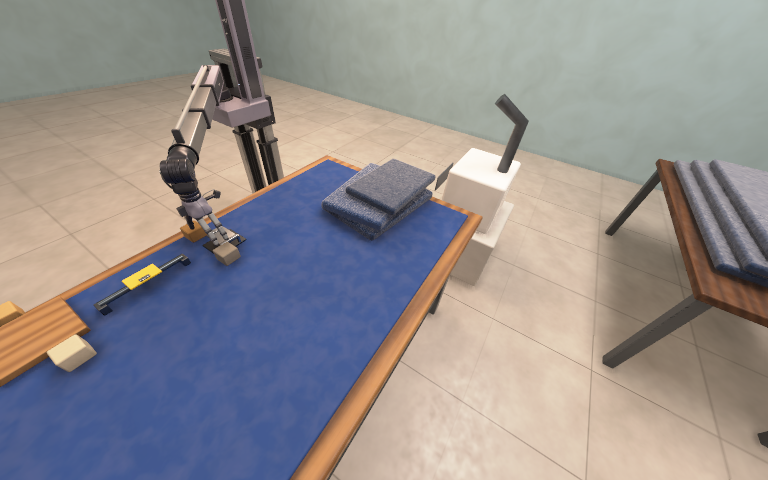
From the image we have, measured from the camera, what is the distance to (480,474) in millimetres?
1236

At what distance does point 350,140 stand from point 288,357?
342.2 centimetres

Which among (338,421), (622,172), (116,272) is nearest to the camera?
(338,421)

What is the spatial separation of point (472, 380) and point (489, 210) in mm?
1003

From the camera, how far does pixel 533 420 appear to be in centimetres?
141.0

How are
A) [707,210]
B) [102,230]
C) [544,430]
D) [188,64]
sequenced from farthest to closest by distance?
[188,64], [102,230], [707,210], [544,430]

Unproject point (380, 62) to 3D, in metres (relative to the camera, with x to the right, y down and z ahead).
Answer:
(-0.056, -2.815, 4.304)

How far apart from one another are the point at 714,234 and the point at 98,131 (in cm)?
574.4

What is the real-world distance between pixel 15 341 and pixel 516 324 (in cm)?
217.9

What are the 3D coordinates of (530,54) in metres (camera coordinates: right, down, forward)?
(1.769, -2.239, 3.276)

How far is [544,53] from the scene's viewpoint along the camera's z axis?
3204 mm

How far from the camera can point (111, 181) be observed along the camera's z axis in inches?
104.14

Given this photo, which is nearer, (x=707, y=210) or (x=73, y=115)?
(x=707, y=210)

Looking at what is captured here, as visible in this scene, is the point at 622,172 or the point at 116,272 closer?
the point at 116,272

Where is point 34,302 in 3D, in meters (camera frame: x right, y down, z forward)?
(-2.164, 0.387, 1.681)

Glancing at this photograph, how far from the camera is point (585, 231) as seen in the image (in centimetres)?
261.7

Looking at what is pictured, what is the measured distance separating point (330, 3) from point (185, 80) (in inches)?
122.90

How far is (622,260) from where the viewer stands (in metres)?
2.354

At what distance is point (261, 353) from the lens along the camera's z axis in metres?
0.759

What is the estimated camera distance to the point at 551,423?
1406 millimetres

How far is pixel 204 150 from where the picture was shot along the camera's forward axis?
126.96 inches

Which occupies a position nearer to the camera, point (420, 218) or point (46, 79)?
point (420, 218)

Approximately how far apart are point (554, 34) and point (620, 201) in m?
2.031
